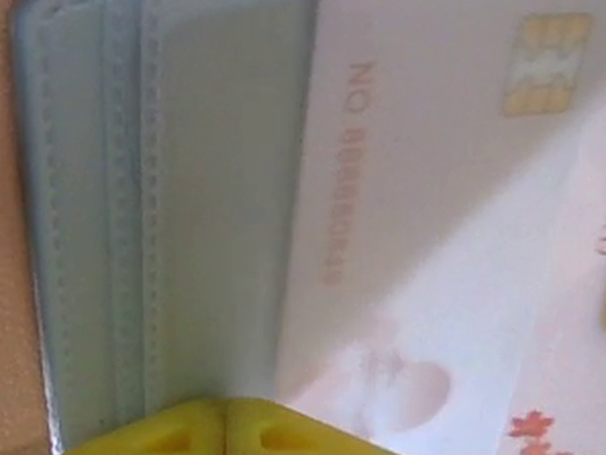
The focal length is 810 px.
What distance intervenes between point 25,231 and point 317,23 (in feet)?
0.108

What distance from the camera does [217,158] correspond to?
7.6 centimetres

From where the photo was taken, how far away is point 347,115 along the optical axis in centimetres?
8.3

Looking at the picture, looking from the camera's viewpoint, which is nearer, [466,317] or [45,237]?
[45,237]

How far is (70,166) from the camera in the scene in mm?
66

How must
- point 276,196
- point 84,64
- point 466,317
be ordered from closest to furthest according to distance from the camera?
point 84,64, point 276,196, point 466,317

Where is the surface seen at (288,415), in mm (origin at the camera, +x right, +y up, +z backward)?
(-2, -20, -87)

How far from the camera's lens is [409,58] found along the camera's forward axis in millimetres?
82

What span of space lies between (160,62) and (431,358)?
0.201 feet

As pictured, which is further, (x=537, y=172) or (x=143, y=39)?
(x=537, y=172)

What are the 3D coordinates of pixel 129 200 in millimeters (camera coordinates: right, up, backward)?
(-16, 2, -72)

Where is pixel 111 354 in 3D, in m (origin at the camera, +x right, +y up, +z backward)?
(-0.019, -0.013, -0.080)

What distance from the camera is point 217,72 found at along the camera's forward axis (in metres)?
0.071

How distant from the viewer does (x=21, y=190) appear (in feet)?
0.215

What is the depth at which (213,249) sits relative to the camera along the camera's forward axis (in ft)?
0.267

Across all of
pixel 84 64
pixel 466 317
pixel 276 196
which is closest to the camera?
pixel 84 64

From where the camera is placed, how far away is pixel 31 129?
2.45 inches

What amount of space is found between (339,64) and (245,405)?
3.8 centimetres

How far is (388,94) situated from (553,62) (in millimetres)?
22

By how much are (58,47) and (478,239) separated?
6.0 cm

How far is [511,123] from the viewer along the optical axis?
94mm

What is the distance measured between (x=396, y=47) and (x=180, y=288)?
3.3 cm
